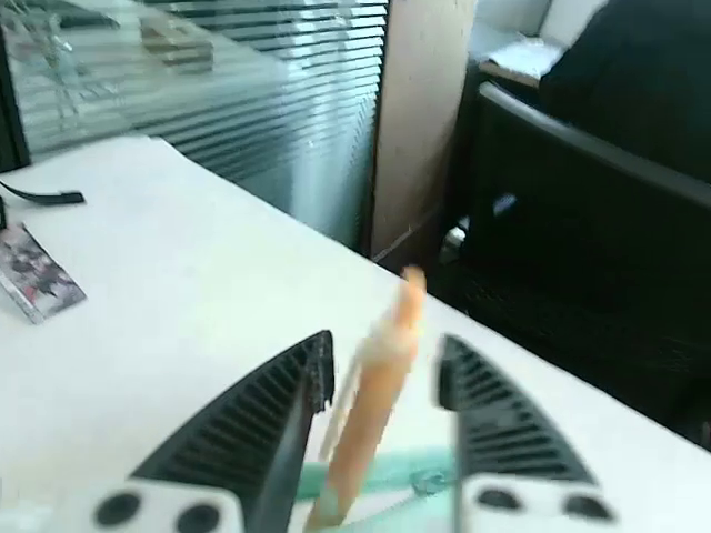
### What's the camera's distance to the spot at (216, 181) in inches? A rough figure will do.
Roughly 25 inches

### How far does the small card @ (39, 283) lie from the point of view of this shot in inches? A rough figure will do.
Roughly 17 inches

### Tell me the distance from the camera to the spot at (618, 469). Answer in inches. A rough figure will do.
Roughly 16 inches

